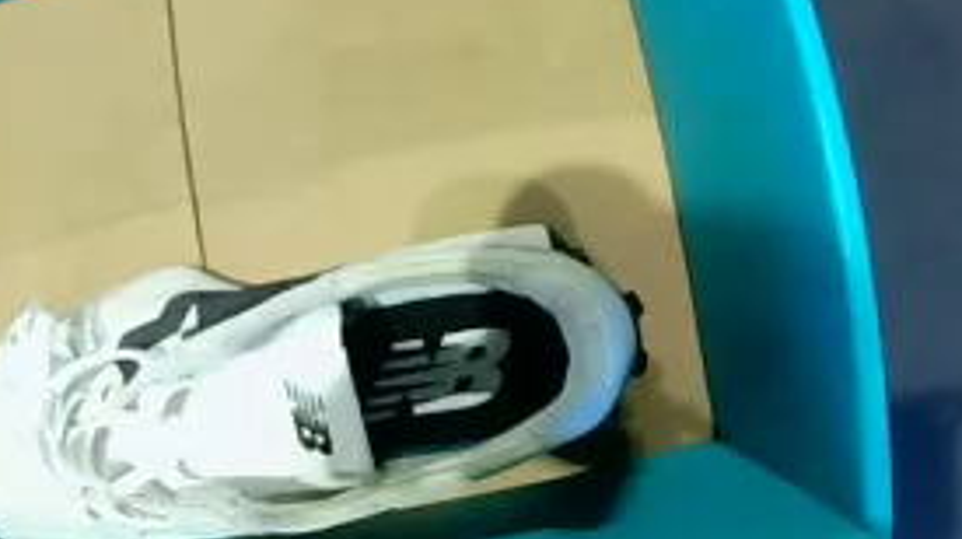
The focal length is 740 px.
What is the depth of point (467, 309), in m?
0.268
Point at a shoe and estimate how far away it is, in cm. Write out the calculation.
Location: (187, 411)
Edges: (276, 286), (305, 529)
Size in the image = √((305 − 276)² + (529 − 286)²) = 245 px
Real size ≈ 8.0 cm
Distance from the camera = focal length × real size / size in the image = 740 × 8.0 / 245 = 24.2 cm
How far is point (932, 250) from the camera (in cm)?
32.7
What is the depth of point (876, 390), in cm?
18.5
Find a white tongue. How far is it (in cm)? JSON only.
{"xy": [271, 414], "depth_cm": 22.2}
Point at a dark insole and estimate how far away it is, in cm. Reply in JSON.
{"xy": [449, 369], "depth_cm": 27.2}
